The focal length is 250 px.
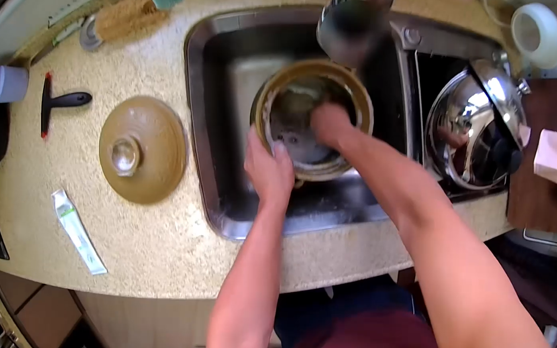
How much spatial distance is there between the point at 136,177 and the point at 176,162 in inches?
2.62

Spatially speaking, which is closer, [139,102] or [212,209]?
[139,102]

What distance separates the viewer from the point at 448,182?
44.2 cm

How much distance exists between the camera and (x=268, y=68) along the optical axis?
0.555 m

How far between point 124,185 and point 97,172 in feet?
0.315

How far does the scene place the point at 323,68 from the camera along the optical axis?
1.294ft

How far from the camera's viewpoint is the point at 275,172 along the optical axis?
391mm

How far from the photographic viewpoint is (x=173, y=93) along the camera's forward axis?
346 millimetres

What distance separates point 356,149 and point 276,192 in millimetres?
139

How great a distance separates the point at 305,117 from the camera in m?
0.571

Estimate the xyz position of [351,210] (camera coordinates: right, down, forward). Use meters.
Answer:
(0.137, 0.068, 0.446)

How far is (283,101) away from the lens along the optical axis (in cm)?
56.2

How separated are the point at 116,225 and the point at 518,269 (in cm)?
91.2

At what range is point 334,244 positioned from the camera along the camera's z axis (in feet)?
1.333

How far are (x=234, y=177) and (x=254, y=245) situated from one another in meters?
0.240

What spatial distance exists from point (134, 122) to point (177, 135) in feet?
0.237

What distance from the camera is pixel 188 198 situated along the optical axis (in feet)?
1.248

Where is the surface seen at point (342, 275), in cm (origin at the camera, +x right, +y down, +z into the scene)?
(11.8, 19.0, 42.0)

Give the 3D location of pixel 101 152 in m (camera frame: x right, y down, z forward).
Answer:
(-0.298, -0.038, 0.334)
